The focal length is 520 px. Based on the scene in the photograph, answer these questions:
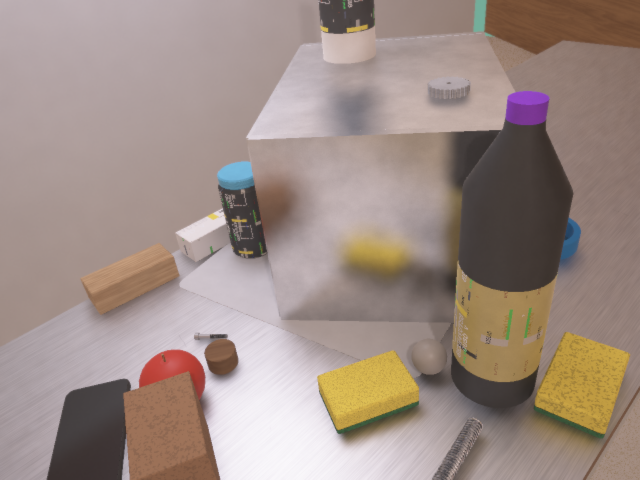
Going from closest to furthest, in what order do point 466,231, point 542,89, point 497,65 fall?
point 466,231, point 497,65, point 542,89

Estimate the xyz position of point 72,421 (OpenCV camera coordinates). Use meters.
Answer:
(-0.267, 0.196, 0.565)

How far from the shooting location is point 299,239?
0.601 metres

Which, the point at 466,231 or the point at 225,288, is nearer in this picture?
the point at 466,231

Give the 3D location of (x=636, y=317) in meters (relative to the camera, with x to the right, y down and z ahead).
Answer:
(0.376, 0.092, 0.623)

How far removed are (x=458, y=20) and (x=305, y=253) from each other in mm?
1401

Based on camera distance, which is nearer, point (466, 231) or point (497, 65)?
point (466, 231)

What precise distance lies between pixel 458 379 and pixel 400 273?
5.24 inches

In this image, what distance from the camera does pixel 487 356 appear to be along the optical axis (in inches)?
19.76

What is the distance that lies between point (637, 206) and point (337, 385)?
0.584m

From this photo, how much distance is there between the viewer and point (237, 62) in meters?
1.166

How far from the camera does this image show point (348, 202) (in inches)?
22.22

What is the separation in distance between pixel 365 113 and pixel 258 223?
26.4cm

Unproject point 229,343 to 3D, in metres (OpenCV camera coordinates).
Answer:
(-0.107, 0.123, 0.620)

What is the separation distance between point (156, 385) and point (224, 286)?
0.866 feet

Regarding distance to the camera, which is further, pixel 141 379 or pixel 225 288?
pixel 225 288

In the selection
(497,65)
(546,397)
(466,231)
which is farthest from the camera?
(497,65)

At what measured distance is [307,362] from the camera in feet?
2.014

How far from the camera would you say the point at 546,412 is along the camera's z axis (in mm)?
522

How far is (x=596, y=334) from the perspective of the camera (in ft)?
1.990

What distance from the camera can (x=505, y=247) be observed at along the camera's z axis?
1.405 feet

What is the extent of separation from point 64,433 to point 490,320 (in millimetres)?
452

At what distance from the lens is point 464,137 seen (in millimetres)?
507
